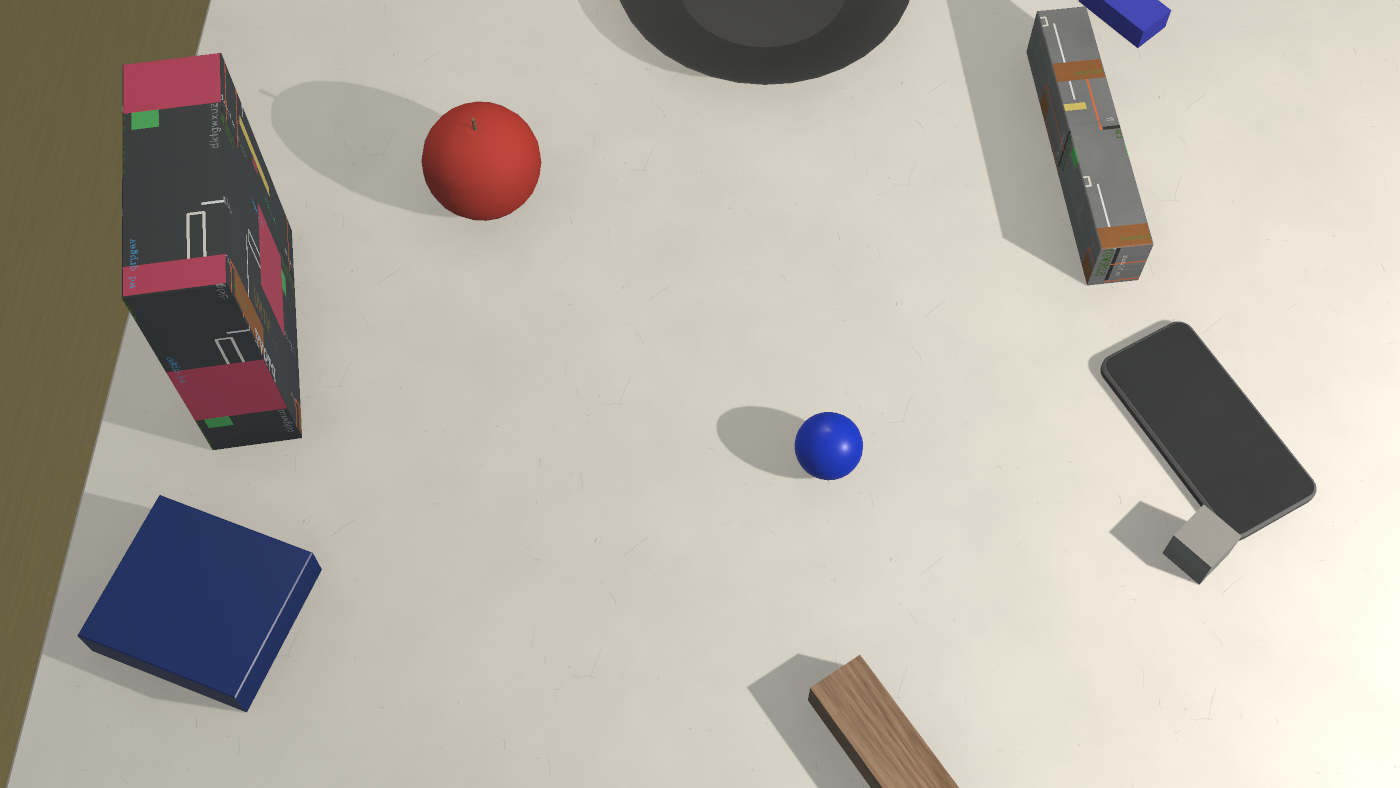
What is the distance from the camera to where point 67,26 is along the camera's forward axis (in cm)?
229.1

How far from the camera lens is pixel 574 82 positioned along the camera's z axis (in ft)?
4.021

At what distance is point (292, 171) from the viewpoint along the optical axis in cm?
119.1

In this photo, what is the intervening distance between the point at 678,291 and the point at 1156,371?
1.040 ft

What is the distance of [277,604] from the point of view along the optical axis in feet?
3.326

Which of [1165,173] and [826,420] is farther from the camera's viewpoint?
[1165,173]

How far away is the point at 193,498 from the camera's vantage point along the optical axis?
1.077 metres

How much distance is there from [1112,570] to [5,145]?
5.514ft

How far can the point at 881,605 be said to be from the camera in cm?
104.3

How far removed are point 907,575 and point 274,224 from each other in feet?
1.512

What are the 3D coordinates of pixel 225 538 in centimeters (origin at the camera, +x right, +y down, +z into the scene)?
(-28.7, 8.7, 103.3)

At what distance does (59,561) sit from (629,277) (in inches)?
42.30

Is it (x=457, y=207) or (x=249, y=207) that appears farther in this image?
(x=457, y=207)

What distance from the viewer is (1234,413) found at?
1093 mm

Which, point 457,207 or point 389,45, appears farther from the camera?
point 389,45

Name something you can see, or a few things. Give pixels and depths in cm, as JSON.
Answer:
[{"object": "box", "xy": [201, 602], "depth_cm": 101.5}]

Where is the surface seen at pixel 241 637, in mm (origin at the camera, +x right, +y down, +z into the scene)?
(-269, 143, 1005)

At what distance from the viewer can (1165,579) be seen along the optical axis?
105.0cm
